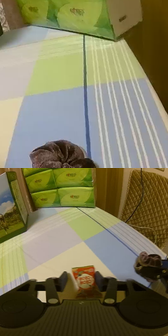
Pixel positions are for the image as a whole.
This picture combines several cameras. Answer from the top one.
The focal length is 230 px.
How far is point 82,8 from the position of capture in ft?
1.25

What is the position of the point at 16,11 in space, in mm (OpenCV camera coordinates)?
(-157, -178, 539)

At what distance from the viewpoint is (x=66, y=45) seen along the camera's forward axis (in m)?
0.39

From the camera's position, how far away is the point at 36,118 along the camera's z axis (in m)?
0.25

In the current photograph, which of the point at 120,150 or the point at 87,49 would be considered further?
the point at 87,49

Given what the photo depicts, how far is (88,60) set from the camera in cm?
33.8

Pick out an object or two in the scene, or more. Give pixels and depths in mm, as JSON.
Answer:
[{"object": "dark purple velvet scrunchie", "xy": [63, 166], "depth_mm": 118}]

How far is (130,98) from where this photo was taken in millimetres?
255

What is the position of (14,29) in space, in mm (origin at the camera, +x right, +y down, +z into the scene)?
(-154, -127, 518)

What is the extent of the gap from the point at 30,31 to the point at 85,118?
313 mm

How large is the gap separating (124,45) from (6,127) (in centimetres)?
21.8

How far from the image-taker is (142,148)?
0.20m

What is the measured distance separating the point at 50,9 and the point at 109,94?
25.1cm

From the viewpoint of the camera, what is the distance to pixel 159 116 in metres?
0.23

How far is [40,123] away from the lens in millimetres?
240

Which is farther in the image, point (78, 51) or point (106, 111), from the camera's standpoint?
point (78, 51)

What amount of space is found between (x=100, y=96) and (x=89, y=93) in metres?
0.01

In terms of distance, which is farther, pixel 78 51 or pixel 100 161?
pixel 78 51
